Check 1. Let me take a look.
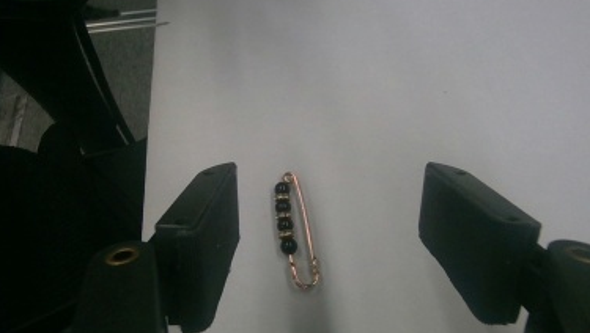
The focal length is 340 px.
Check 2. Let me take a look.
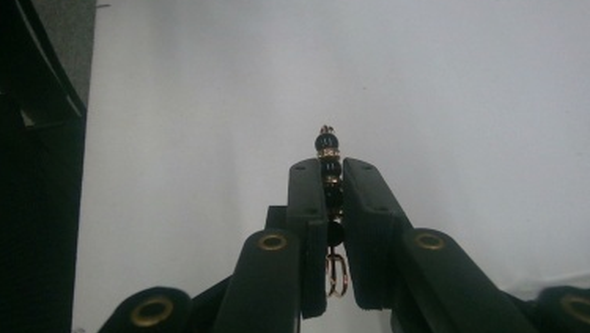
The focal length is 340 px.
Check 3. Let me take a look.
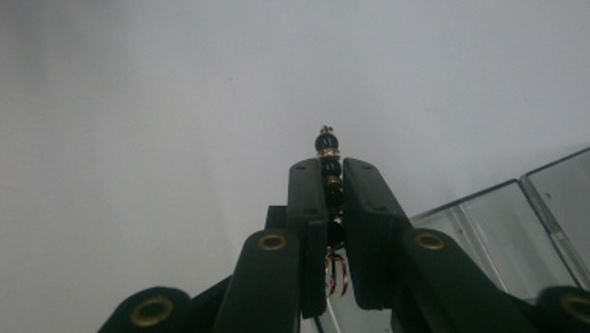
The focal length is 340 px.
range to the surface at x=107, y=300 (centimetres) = 18.0
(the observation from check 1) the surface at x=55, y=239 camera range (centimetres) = 20.2
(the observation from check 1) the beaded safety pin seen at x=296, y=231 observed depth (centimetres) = 16.1
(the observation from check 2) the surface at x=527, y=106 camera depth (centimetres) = 22.5
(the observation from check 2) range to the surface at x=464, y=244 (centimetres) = 18.8
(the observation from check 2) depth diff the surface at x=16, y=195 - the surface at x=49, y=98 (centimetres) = -21.5
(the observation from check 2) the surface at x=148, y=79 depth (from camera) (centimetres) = 21.1
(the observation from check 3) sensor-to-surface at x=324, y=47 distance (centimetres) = 25.4
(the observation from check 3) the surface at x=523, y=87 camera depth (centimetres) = 25.7
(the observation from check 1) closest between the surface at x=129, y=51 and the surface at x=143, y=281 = surface at x=143, y=281
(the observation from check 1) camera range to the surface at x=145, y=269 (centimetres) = 6.1
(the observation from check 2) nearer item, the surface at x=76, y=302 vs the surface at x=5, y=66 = surface at x=76, y=302
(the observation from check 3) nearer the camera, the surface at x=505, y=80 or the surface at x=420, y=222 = surface at x=420, y=222
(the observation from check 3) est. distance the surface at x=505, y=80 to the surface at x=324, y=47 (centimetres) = 13.9
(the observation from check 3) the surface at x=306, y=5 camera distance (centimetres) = 26.7
